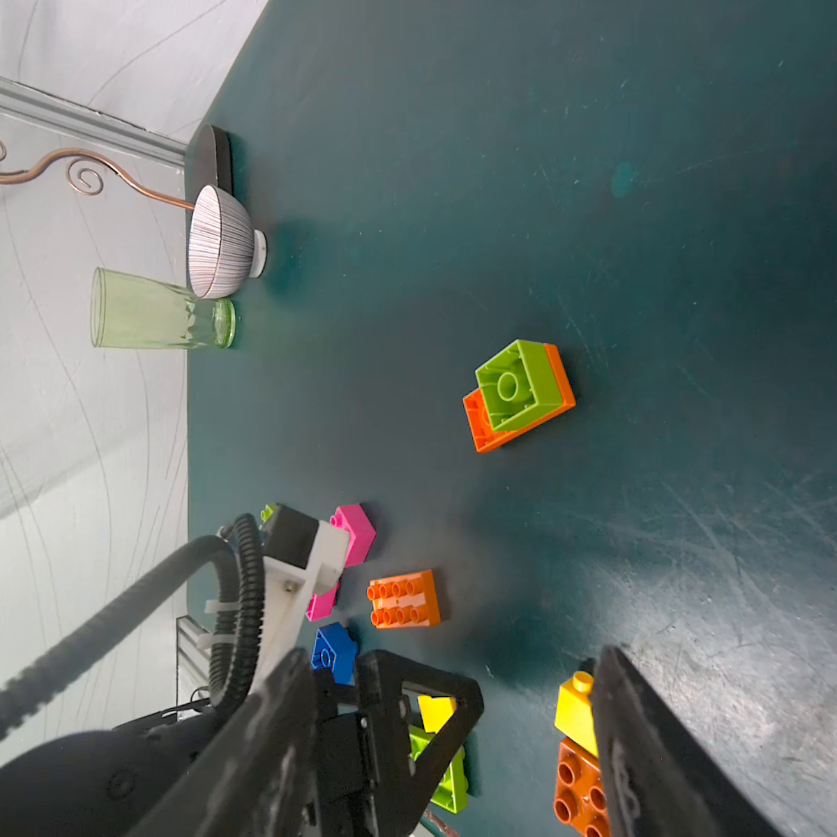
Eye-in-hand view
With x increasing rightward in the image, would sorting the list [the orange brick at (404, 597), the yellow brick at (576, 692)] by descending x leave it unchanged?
no
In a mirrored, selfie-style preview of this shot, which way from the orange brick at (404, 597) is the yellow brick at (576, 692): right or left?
left
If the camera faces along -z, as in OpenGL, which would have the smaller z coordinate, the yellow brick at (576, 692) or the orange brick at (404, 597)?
the orange brick
